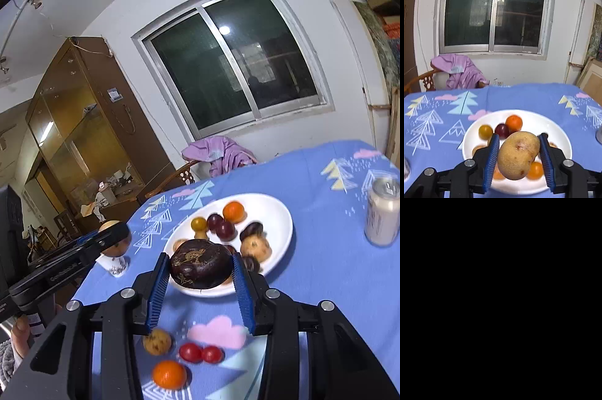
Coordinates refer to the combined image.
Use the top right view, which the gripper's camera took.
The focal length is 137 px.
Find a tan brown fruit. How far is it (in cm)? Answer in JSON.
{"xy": [518, 155], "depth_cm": 9.5}
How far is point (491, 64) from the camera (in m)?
1.331
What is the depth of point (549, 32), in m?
1.296
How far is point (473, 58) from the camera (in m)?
1.262
